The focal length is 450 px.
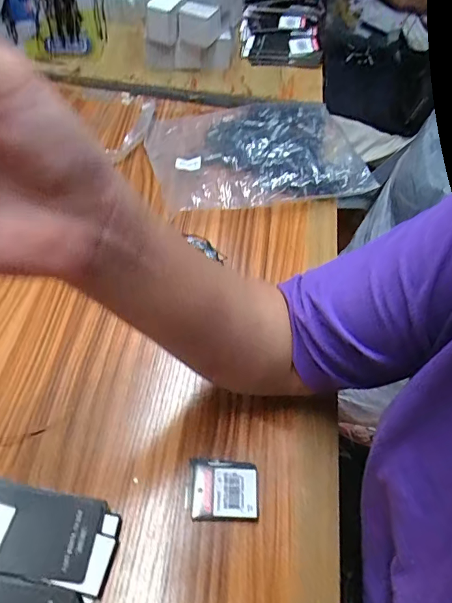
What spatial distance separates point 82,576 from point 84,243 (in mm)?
245

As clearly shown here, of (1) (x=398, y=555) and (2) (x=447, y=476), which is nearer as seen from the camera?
(2) (x=447, y=476)

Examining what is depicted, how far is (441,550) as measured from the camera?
0.795ft

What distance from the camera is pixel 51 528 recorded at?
0.306 metres

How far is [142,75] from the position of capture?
24.88 inches

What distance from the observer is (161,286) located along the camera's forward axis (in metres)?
0.219

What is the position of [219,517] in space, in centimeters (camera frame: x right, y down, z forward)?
(-0.5, 16.2, 33.6)

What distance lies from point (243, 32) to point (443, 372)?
26.59 inches

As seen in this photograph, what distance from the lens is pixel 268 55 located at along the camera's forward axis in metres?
0.694

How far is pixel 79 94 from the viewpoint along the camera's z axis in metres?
0.627

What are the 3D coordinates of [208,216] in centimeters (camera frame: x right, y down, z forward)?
(-1.9, -9.4, 49.8)

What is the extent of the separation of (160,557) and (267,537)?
0.261 feet

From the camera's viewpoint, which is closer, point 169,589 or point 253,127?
point 169,589

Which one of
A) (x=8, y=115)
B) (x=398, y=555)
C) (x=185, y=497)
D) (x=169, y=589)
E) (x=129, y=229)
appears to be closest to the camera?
(x=8, y=115)

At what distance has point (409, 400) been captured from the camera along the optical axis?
272mm

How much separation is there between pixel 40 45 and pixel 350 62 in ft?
2.465

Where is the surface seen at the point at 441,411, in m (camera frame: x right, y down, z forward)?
(0.120, 0.061, 0.251)

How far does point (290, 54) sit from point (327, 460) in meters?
0.606

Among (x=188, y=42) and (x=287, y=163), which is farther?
(x=188, y=42)

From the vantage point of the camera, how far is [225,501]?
34.1 centimetres

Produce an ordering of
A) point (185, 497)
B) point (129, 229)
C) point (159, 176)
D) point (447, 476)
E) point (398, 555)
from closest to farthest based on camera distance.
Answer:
point (129, 229), point (447, 476), point (398, 555), point (185, 497), point (159, 176)

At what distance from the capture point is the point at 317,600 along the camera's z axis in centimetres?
31.5

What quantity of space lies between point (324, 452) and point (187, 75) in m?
0.538
